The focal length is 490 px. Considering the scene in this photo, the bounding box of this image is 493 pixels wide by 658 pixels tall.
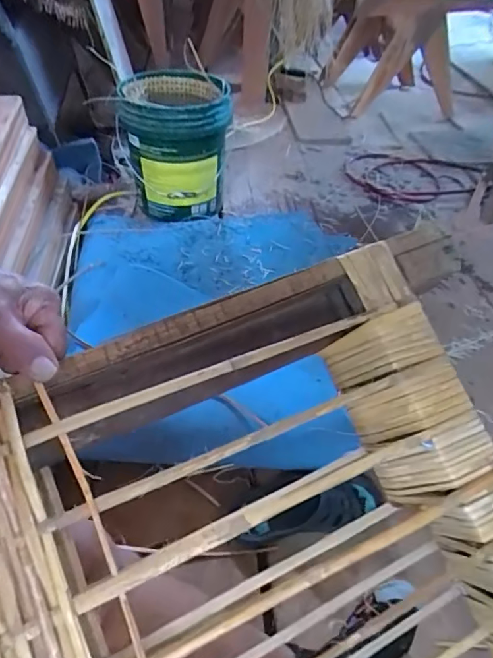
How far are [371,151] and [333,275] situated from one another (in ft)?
5.509

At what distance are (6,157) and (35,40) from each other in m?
0.576

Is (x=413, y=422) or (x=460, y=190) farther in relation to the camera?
(x=460, y=190)

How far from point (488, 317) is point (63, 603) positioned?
1.155m

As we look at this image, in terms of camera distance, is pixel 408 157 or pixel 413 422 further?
pixel 408 157

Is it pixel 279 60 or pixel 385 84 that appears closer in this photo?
pixel 279 60

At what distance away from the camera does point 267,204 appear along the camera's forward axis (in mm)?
1543

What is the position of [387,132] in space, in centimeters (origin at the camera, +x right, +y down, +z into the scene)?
(63.1, -87.8, 216.9)

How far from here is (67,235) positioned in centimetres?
115.9

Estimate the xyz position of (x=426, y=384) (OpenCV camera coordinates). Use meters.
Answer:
(0.154, 0.047, 0.416)

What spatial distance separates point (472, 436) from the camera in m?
0.414

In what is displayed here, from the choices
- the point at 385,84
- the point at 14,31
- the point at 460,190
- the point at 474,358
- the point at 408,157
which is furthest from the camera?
the point at 385,84

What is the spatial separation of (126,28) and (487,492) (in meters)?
2.346

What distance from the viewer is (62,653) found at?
11.41 inches

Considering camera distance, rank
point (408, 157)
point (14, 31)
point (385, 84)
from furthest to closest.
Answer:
1. point (385, 84)
2. point (408, 157)
3. point (14, 31)

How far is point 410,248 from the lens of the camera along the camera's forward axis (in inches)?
17.97

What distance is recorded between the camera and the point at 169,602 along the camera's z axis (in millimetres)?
478

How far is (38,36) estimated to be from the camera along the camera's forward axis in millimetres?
1341

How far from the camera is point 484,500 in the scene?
39.9 centimetres

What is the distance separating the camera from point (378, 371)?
432 mm

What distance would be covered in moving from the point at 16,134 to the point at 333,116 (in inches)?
65.21

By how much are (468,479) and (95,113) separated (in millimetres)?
1737

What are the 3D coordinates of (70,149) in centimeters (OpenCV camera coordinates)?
(-58.0, -58.9, 159.9)
